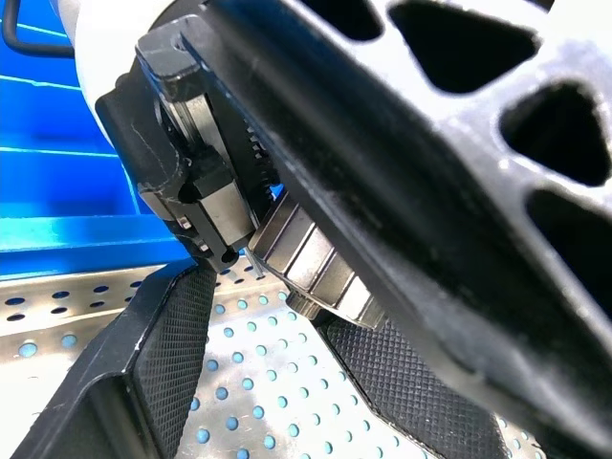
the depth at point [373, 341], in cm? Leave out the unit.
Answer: 8.4
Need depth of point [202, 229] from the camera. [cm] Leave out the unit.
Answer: 7.6
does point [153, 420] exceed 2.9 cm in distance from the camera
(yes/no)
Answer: yes
